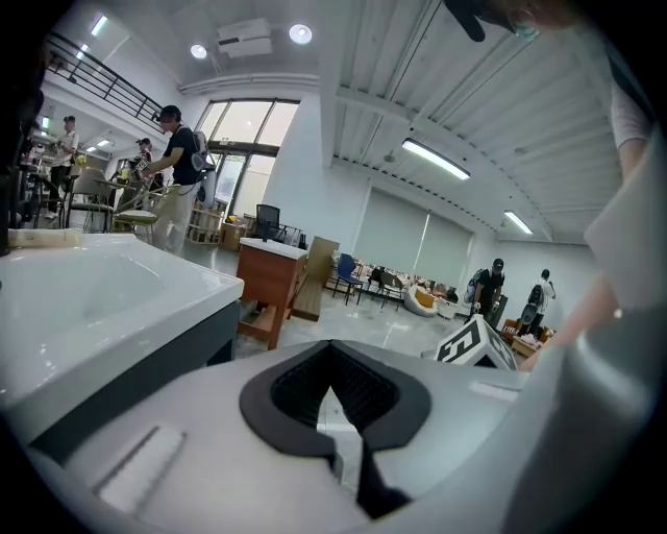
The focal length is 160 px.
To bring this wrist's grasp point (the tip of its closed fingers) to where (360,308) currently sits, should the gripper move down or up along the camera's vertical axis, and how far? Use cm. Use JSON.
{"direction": "down", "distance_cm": 73.8}

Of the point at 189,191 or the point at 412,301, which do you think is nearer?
the point at 189,191

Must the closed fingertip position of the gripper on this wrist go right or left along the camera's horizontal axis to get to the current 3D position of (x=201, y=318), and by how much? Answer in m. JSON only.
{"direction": "left", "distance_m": 0.168}

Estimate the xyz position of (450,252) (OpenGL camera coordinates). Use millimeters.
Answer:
(3552, 296, -3875)

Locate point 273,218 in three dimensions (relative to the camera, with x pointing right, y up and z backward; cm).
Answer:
(-92.0, 76.0, -254.7)

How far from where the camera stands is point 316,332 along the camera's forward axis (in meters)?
1.548

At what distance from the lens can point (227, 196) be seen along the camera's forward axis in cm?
364.7

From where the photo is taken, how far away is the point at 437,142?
175.7cm

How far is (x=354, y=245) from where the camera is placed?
3.638m

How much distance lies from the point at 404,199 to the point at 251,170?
4.059 meters

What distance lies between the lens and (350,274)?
3.057 m

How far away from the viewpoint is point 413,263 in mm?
3871

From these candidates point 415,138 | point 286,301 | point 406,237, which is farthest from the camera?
point 406,237

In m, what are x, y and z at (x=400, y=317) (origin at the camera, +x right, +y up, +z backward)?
(1.377, -1.031, -2.733)

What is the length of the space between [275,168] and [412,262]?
4.145 meters

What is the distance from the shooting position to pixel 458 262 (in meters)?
3.918

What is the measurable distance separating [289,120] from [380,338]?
5.421 m

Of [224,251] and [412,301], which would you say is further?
[412,301]

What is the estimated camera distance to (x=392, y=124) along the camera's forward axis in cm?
178.5

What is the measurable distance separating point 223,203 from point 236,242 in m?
0.811

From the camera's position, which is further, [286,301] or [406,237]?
[406,237]

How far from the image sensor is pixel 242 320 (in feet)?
4.184

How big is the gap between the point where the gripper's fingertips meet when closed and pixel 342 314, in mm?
2197

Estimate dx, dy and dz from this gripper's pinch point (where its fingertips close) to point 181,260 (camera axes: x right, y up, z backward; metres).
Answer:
(-0.312, 0.059, -0.149)

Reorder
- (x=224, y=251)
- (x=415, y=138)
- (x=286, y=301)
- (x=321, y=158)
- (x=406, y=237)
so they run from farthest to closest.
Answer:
(x=406, y=237) > (x=321, y=158) > (x=224, y=251) > (x=415, y=138) > (x=286, y=301)

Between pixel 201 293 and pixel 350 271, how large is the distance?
2.840 meters

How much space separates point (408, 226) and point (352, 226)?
1488 mm
